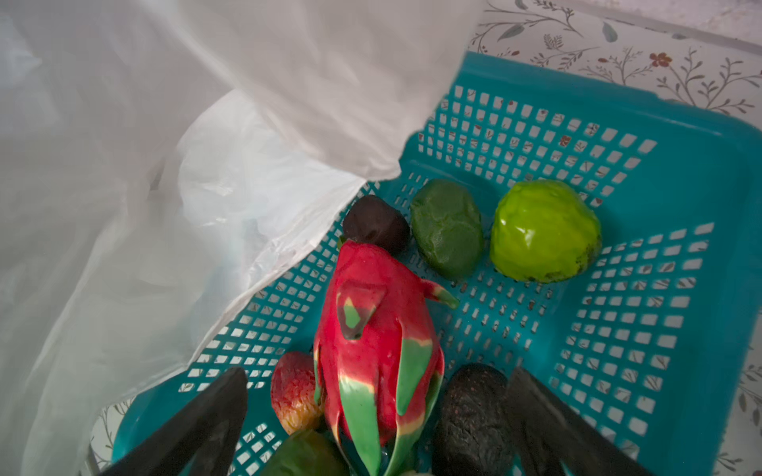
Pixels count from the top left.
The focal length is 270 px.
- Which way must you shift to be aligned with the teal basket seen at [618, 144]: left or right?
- Right.
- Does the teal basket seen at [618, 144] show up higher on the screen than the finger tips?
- Yes.
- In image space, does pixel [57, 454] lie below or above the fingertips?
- Below.
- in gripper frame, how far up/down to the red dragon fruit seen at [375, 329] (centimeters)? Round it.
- Down 3 centimeters.
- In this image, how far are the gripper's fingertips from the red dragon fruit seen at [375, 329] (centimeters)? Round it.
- 7 centimeters.
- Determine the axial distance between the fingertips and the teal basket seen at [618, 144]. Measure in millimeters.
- 117 millimeters.
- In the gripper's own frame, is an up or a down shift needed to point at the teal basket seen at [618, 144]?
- Up.
